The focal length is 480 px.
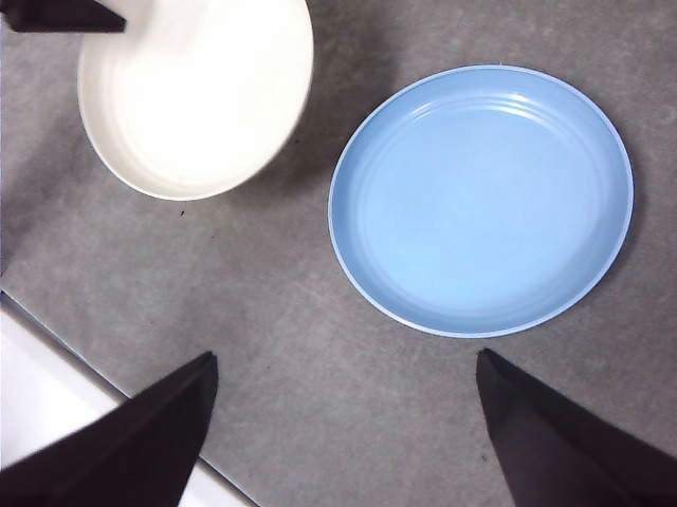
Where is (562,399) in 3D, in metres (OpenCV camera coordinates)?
(0.042, 0.029, 0.094)

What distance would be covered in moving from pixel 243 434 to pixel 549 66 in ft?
1.174

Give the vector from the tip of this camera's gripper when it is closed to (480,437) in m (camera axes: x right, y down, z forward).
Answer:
(0.083, 0.087, 0.177)

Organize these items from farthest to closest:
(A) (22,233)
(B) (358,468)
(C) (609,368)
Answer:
(A) (22,233)
(B) (358,468)
(C) (609,368)

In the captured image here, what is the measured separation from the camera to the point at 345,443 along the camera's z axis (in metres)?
0.324

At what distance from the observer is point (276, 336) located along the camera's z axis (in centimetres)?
36.5

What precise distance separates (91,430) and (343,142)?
1.122ft

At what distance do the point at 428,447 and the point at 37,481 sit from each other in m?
0.273

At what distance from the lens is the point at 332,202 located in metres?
0.356

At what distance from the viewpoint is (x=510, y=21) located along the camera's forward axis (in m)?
0.387

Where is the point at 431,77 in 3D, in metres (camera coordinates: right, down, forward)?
(0.063, -0.132, 0.361)

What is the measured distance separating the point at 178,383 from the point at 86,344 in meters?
0.374

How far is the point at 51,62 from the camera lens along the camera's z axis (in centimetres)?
56.3

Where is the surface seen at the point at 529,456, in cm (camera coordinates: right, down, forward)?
(3.6, 4.1, 9.5)

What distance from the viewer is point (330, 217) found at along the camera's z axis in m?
0.353

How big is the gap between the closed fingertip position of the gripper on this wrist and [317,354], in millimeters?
233

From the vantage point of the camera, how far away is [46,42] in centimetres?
57.9

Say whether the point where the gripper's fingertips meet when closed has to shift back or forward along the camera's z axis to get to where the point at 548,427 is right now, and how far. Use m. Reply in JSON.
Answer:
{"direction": "back", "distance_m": 0.037}

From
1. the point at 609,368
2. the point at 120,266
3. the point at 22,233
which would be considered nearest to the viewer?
the point at 609,368

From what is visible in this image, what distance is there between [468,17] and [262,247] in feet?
0.845

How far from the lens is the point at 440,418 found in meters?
0.310

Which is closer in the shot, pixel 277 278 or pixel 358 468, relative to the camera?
pixel 358 468

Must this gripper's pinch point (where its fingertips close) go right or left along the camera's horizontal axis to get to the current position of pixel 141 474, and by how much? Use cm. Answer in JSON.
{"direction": "left", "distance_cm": 3.8}

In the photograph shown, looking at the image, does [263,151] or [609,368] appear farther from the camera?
[263,151]

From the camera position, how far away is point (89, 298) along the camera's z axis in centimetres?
43.4

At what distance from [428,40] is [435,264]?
0.654 feet

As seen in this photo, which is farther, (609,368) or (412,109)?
(412,109)
